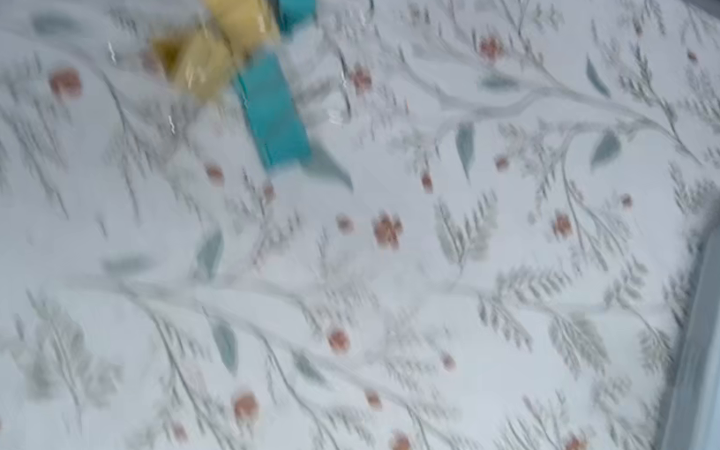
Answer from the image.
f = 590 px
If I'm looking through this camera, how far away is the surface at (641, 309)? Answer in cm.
Depth: 35.3 centimeters.
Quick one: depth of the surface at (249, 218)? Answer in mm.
Approximately 283 millimeters.
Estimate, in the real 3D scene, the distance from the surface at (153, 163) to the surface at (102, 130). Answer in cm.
2.7 centimeters
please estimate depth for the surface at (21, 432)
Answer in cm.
Looks like 22.4 centimeters.
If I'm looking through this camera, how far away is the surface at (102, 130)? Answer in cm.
Maybe 26.8 centimeters.
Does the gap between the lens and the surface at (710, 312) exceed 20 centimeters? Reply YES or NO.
YES.
